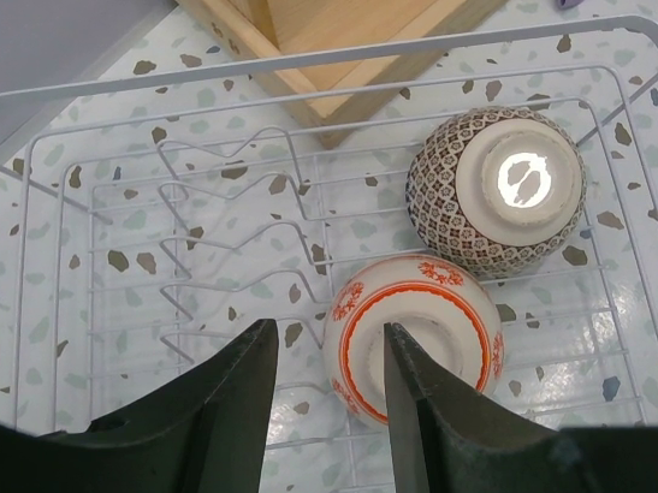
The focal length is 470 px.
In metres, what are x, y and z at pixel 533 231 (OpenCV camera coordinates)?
(0.117, -0.009, 0.262)

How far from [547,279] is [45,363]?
0.375m

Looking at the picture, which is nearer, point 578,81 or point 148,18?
point 578,81

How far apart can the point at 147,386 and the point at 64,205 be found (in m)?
0.162

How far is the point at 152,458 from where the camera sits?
0.183ft

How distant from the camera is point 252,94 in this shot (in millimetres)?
396

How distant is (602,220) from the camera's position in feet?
1.129

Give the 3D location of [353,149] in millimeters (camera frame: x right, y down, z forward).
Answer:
(19, -75, 366)

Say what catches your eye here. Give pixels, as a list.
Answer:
- pale see-through rectangular dish rack (322, 64)
- brown net-patterned round bowl (497, 190)
- red-and-white patterned round bowl (414, 322)

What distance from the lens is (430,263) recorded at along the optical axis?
270mm

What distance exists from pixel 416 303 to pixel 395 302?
0.012 meters

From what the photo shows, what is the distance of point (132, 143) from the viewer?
1.288 ft

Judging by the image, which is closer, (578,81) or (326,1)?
(578,81)

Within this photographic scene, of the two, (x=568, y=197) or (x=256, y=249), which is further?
(x=256, y=249)

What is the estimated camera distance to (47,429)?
12.73 inches

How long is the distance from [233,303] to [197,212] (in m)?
0.079

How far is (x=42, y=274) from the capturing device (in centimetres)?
36.9

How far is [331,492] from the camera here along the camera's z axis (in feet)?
1.021
